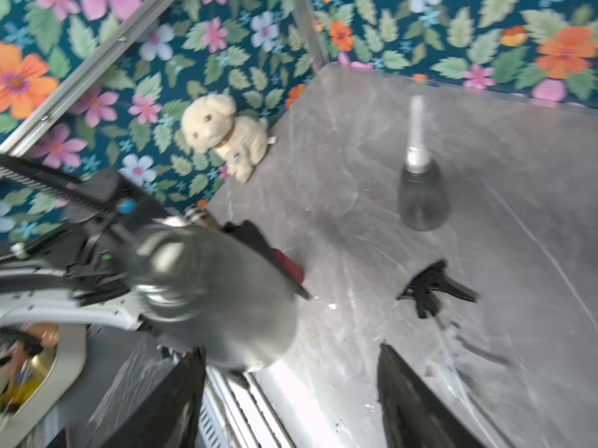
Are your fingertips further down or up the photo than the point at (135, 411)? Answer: up
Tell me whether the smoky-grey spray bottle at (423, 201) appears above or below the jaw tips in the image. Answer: above
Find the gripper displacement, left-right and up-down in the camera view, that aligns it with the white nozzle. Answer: right by 17.7 centimeters, up by 0.3 centimeters
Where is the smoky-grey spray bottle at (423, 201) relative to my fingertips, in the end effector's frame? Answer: right by 21.7 centimeters, down by 7.1 centimeters, forward by 30.6 centimeters
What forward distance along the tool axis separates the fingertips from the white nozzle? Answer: 27.5 centimeters
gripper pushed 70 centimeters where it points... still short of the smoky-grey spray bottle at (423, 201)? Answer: no
